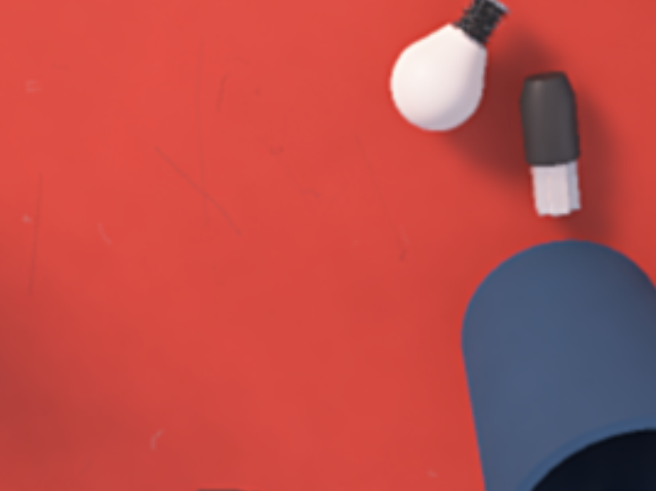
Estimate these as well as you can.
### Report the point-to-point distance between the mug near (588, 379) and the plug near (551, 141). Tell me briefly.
Just about 7.6 cm.

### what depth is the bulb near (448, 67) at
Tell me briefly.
Approximately 22.6 cm.

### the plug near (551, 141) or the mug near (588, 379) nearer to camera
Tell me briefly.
the mug

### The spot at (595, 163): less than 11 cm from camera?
no

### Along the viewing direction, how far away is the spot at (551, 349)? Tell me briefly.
20.8 cm.

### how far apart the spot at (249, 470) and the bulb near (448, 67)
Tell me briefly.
Best guess: 15.5 cm.

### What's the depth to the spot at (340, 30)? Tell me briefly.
Estimated at 24.7 cm.

